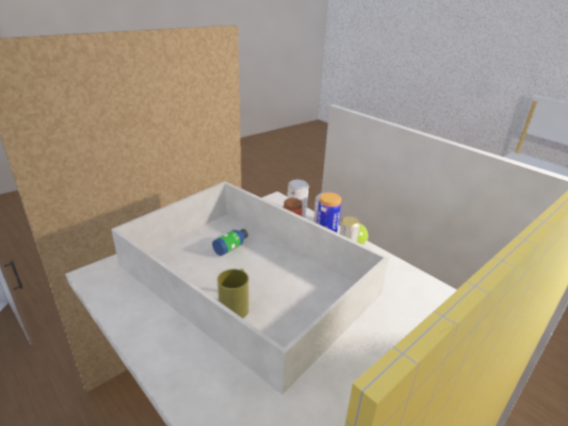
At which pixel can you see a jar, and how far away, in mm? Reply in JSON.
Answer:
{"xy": [329, 211], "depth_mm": 1188}

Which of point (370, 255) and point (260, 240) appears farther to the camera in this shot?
point (260, 240)

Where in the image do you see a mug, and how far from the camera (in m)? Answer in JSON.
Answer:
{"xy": [235, 296], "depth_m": 0.927}

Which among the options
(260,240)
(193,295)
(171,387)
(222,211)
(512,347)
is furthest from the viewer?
(222,211)

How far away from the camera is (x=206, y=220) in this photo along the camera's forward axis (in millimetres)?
1324

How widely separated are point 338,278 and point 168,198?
0.744 m

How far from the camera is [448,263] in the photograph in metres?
1.402

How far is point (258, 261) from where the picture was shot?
3.830 feet

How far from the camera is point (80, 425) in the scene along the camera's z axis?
4.945 ft

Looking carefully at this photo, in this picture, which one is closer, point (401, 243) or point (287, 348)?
point (287, 348)

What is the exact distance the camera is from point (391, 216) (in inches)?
59.93

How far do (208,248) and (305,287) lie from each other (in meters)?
0.326

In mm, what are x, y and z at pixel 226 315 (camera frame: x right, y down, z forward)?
(-118, 210, 835)

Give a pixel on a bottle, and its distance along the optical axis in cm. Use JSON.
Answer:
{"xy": [229, 241], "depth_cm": 117.1}

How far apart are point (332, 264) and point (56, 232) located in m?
0.868

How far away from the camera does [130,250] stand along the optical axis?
1.040 meters

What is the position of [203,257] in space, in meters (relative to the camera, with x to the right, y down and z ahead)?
(-0.230, 0.129, 1.173)

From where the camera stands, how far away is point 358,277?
3.583 feet

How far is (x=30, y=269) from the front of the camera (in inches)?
89.06

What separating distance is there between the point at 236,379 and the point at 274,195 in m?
0.801
